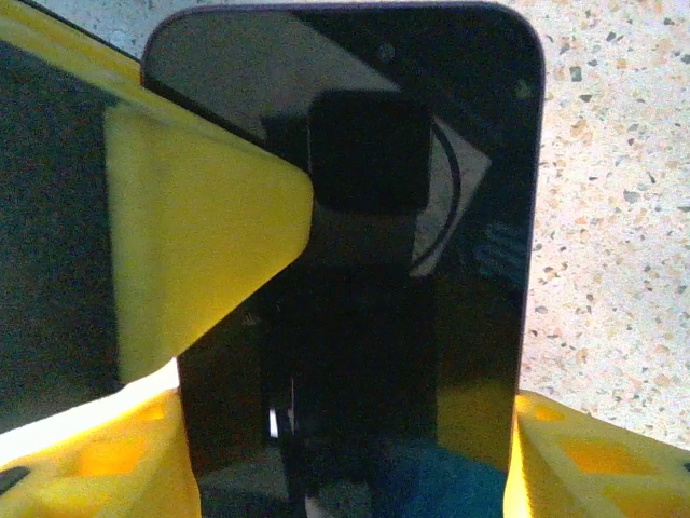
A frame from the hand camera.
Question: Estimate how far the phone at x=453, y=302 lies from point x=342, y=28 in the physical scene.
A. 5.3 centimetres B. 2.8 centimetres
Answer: A

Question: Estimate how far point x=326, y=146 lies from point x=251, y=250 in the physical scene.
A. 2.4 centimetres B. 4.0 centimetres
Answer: A

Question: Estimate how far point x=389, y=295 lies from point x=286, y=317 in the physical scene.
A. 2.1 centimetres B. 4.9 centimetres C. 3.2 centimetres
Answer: A

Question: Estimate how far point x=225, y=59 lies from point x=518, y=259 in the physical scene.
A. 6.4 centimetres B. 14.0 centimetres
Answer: A

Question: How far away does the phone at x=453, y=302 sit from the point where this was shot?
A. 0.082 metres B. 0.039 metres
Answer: A

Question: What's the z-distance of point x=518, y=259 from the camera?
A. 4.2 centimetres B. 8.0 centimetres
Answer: B

